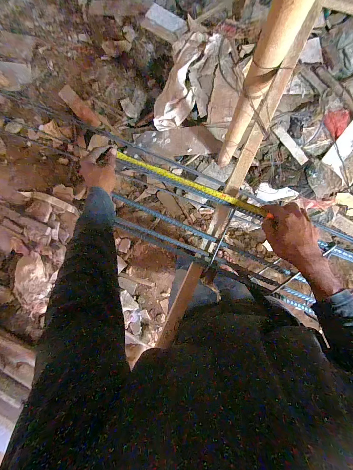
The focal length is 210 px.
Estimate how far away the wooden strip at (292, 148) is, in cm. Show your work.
Opposite edges: (274, 126), (305, 163)
Actual span ≈ 27.4 cm
Span in pixels = √((305 - 274)² + (163 - 126)²) = 48 px
Depth = focal length × actual span / span in pixels = 210 × 27.4 / 48 = 119.9 cm
